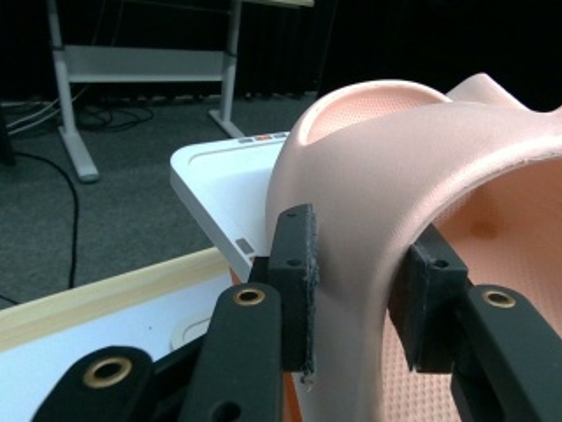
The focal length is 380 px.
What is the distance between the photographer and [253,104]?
2.460 meters

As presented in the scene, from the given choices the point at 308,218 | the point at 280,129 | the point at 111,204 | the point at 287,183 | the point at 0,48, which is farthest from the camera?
the point at 280,129

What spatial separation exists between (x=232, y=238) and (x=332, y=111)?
73mm

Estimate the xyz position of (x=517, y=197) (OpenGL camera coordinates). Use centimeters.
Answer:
(11.0, 0.6, -16.8)

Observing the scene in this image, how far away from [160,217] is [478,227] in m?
1.395

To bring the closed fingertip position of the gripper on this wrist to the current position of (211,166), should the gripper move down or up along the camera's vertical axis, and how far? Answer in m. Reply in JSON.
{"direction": "up", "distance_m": 0.033}

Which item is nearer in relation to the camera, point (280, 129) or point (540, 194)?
point (540, 194)

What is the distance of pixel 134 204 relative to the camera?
1494mm

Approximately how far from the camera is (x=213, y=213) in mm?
183

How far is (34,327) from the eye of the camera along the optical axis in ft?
1.042

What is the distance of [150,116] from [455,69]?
150.4 cm

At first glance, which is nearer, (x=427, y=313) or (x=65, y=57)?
(x=427, y=313)

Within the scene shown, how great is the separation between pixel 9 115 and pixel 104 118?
0.374 m

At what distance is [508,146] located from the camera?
0.082 metres

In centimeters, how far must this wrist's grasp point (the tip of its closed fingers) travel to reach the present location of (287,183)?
5.1

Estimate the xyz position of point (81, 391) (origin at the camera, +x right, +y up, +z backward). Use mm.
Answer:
(-28, -25, -56)

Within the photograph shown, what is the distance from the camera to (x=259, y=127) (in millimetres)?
2228

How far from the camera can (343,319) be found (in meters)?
0.090

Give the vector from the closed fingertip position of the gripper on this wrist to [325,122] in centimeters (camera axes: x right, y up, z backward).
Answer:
(0.0, 4.8, -6.0)

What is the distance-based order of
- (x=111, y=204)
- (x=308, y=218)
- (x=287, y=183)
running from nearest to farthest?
(x=308, y=218)
(x=287, y=183)
(x=111, y=204)

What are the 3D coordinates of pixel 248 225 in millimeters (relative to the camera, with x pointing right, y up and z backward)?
(-15, -7, -181)

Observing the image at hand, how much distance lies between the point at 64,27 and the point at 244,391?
80.51 inches

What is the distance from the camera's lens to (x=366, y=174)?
99 mm

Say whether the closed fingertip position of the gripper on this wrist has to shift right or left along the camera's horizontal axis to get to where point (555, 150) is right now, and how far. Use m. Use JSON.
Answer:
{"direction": "right", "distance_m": 0.044}

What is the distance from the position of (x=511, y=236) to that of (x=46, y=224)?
4.827 feet

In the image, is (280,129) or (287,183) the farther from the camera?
(280,129)

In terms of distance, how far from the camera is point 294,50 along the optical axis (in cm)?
239.7
